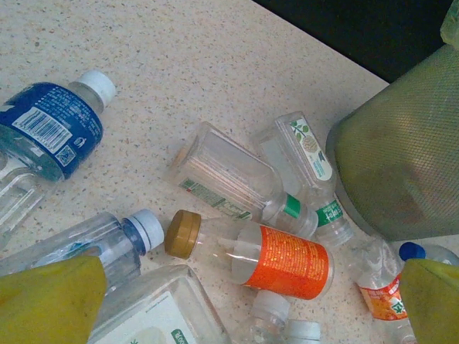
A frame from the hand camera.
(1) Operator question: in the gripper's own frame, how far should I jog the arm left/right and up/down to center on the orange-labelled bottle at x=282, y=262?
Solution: Right: 2.7 cm, down: 12.6 cm.
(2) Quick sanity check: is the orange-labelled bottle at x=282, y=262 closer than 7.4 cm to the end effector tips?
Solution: No.
